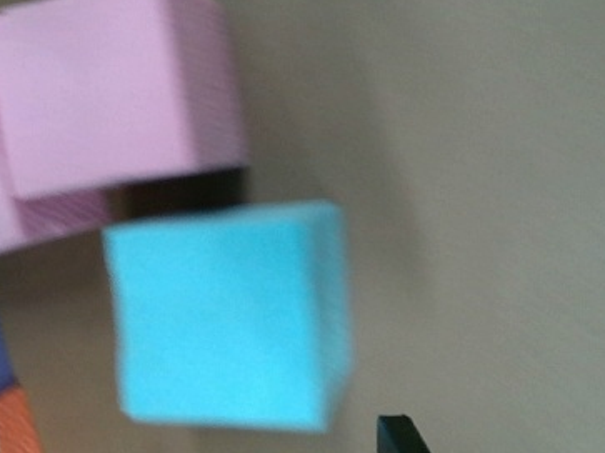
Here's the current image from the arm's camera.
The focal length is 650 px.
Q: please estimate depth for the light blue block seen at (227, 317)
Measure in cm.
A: about 18.8 centimeters
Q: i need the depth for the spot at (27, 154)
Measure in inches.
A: about 7.5 inches
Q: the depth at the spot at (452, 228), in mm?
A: about 230 millimeters
